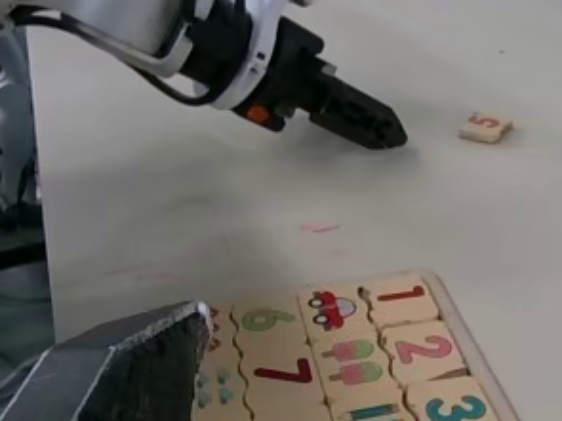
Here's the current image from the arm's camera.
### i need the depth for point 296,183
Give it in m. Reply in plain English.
In this image, the depth of point 296,183 is roughly 0.431 m.

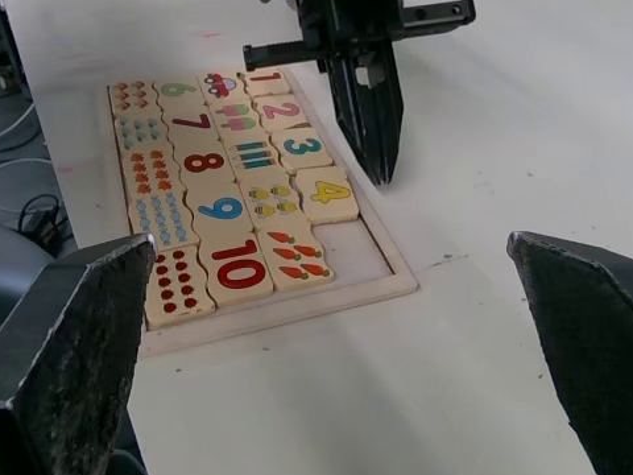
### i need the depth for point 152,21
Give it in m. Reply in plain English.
In this image, the depth of point 152,21 is roughly 0.380 m.

